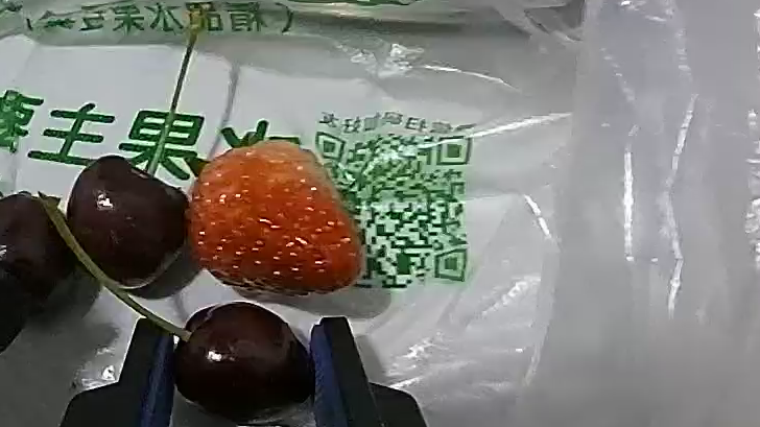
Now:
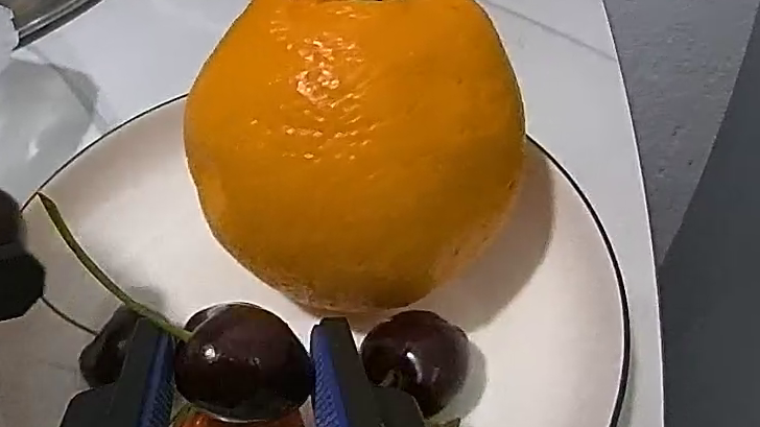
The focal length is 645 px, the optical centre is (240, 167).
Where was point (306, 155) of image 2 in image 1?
out of view
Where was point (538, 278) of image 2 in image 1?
out of view
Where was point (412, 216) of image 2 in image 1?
out of view
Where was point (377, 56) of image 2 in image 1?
out of view
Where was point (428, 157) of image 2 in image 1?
out of view
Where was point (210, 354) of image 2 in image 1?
on the gripper
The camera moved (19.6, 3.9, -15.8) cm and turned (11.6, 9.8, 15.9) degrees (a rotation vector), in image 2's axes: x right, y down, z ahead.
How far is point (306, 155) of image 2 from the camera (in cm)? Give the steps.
Match in image 1: out of view, so can't triangulate
Depth ~ 13.6 cm
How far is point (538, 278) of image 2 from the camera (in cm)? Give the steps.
Match in image 1: out of view, so can't triangulate
Depth ~ 17.4 cm
